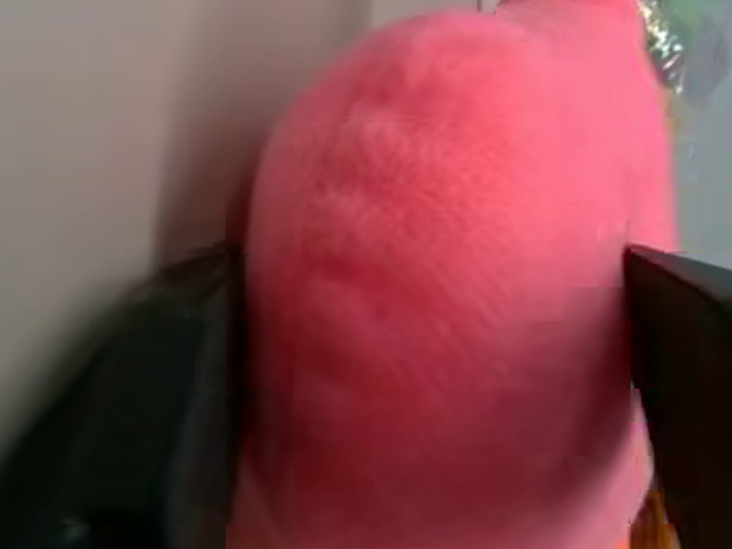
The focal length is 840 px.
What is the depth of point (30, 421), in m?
0.072
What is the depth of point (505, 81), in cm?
8.8
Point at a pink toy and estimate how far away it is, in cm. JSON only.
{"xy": [460, 178], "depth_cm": 8.3}
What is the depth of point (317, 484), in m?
0.084
